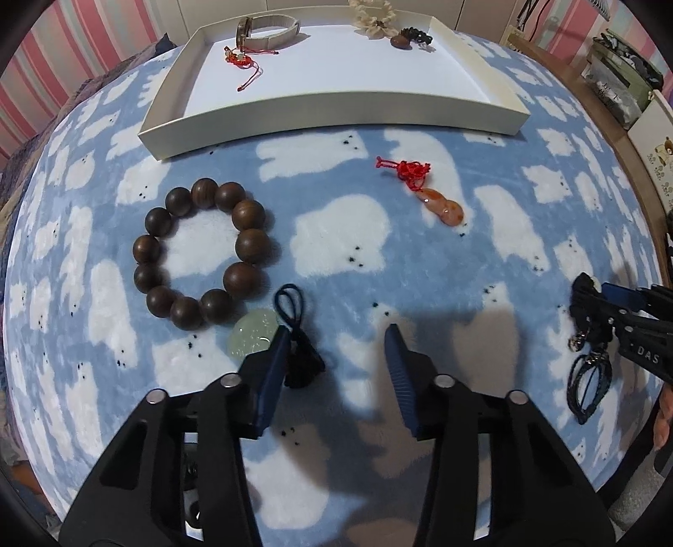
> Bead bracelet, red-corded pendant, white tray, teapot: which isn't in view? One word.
Teapot
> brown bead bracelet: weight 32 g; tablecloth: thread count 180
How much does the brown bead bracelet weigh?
32 g
> Which is nearer to us in this shot, pixel 226,125 or the pale green jade pendant at 251,335? Reply in plain English.
In the comparison between pixel 226,125 and the pale green jade pendant at 251,335, the closer to the camera is the pale green jade pendant at 251,335.
> Can you tell how far pixel 283,246 is from the camera? Reply in plain English.
Along the camera's viewing axis, pixel 283,246 is 14.7 cm out.
> Determine whether the white tray at 328,120 is positioned at a distance of less than 9.9 cm from the camera. Yes or no?
No
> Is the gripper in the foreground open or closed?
The gripper's jaws are open.
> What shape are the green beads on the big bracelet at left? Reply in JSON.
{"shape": "round", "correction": "the beads are brown, not green"}
